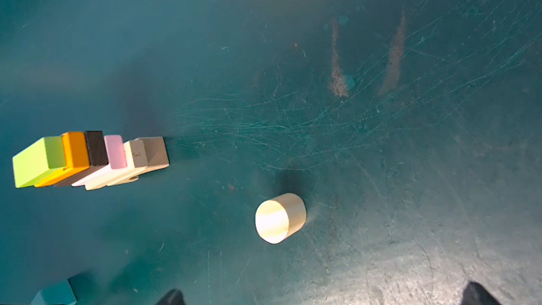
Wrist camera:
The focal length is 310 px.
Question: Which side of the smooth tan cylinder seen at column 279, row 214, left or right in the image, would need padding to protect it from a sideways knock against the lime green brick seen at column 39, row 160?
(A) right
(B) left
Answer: B

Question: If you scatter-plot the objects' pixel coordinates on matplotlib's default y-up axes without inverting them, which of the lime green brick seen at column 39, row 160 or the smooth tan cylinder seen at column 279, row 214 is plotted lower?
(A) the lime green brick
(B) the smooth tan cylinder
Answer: A

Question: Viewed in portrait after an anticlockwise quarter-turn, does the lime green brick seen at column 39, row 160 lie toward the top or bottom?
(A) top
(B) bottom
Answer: B

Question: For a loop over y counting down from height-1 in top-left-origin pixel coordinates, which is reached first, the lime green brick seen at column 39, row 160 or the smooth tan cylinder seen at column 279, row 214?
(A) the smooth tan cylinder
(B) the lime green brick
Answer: A

